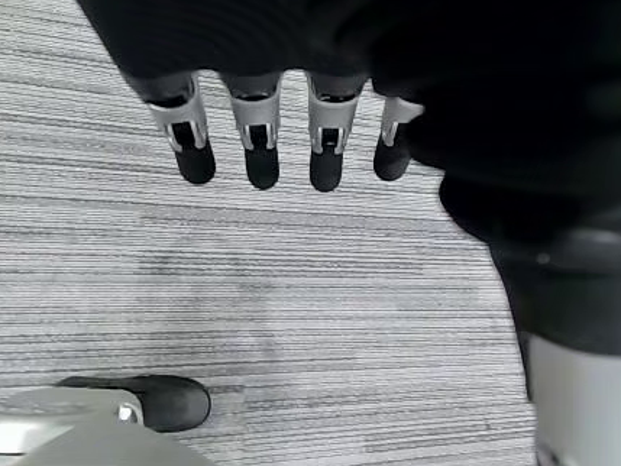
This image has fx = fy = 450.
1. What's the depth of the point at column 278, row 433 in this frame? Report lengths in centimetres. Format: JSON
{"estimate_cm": 61.2}
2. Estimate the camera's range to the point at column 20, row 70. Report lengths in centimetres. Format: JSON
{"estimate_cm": 57.9}
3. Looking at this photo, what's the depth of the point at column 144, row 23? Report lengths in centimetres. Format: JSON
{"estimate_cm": 7.9}
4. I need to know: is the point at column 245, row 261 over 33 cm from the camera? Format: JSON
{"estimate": true}
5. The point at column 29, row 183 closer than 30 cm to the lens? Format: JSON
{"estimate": false}
